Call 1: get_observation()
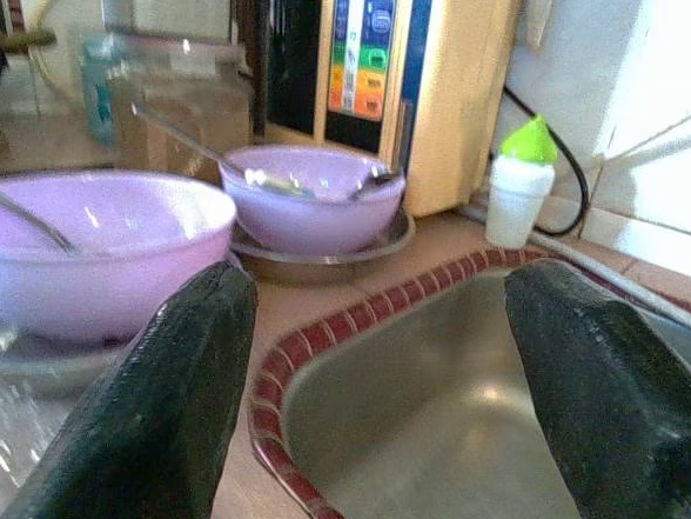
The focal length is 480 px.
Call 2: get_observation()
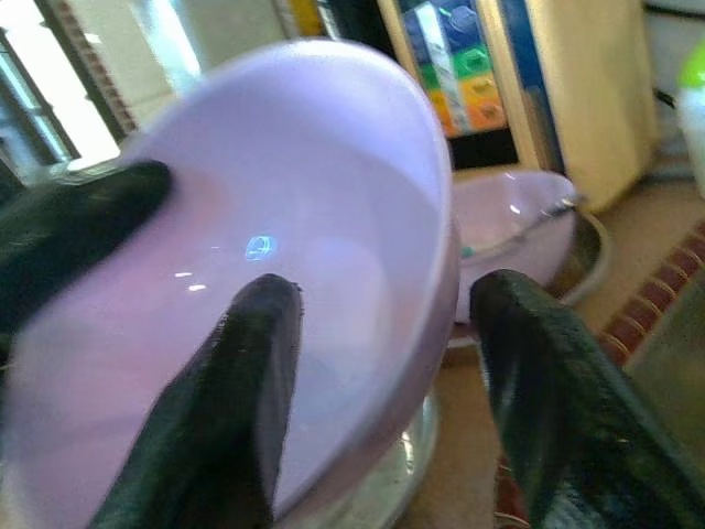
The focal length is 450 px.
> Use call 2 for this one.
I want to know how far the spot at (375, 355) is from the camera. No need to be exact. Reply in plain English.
About 0.14 m.
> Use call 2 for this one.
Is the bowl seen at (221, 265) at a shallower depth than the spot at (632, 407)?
No.
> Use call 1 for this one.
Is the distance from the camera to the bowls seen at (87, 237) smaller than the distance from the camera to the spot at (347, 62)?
Yes.
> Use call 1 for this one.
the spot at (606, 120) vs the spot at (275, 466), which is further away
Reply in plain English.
It's the spot at (606, 120).
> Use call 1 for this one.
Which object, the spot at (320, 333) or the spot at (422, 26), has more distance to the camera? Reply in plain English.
The spot at (422, 26) is farther.
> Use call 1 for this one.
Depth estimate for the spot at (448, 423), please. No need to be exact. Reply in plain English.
The depth is 0.42 m.
